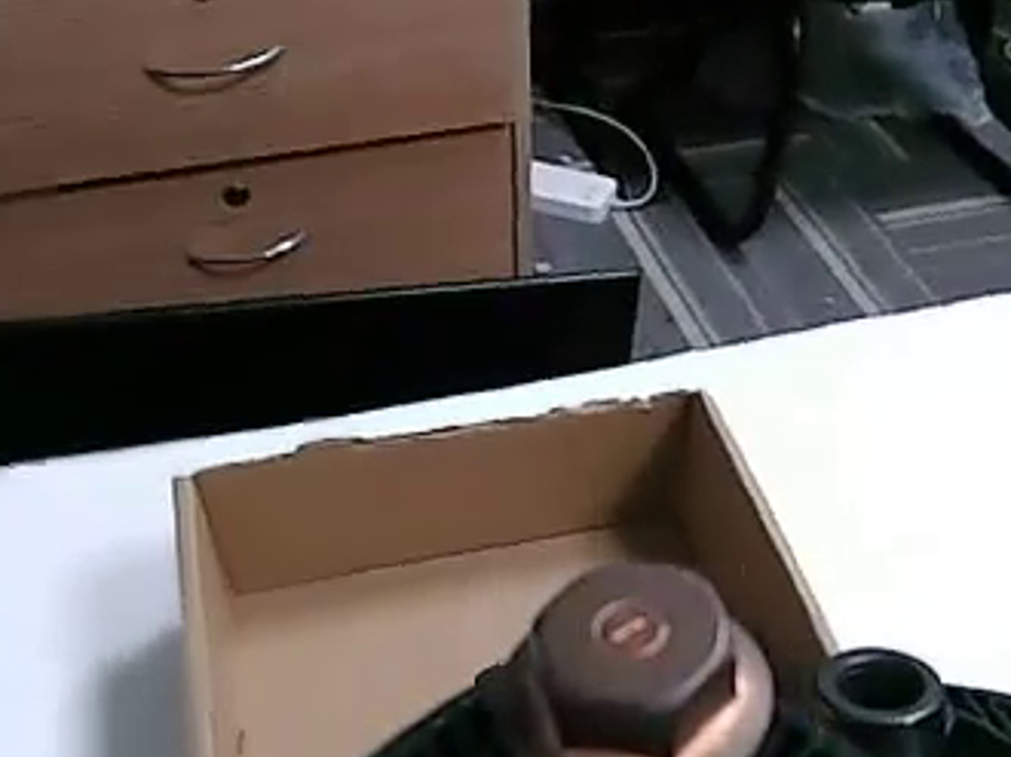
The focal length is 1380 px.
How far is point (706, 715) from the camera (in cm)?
11.3
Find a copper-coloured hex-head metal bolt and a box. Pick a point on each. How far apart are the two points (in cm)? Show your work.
Copper-coloured hex-head metal bolt: pixel (638, 703), depth ≈ 10.9 cm
Box: pixel (359, 574), depth ≈ 42.1 cm
Offset across the image ≈ 9.9 cm
Depth offset = 42.1 - 10.9 = 31.2 cm
Distance = √(offset across the image² + depth offset²) = √(9.9² + 31.2²) = 32.7 cm
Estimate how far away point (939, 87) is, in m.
2.201
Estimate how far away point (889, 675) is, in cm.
19.7
